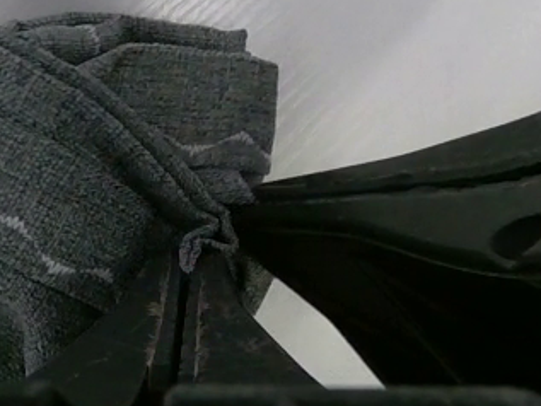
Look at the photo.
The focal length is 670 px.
**Find the depth of point x=400, y=16.**
209 mm

**Say the depth of point x=482, y=234.**
96 mm

**From the camera's point of view, how much farther is point x=506, y=38 than point x=137, y=108?**
102 mm

**Need depth of the cloth at x=91, y=179 from the camera.**
129 mm

**Report the depth value at point x=372, y=222.**
116 mm

